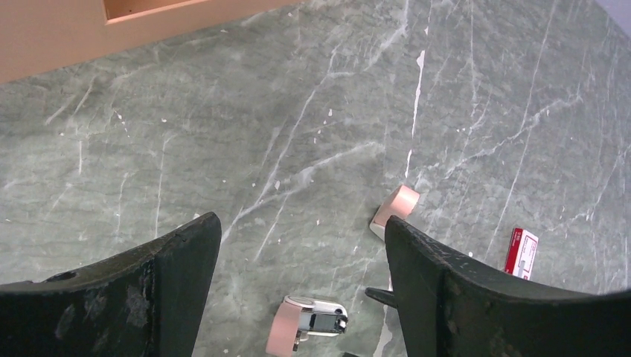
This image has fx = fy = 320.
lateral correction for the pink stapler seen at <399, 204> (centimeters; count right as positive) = 7
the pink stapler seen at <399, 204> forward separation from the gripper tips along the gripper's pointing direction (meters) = 0.06
